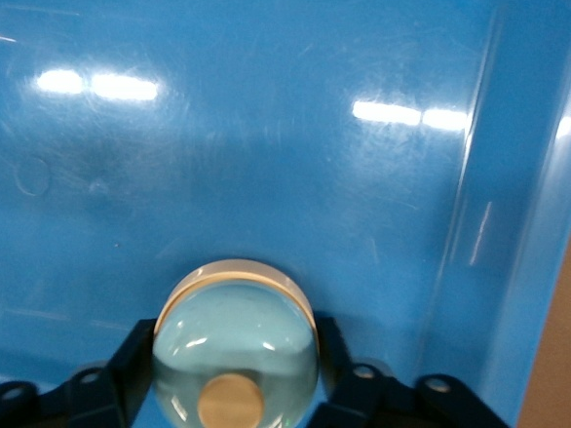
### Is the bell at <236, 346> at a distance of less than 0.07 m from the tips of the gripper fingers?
yes

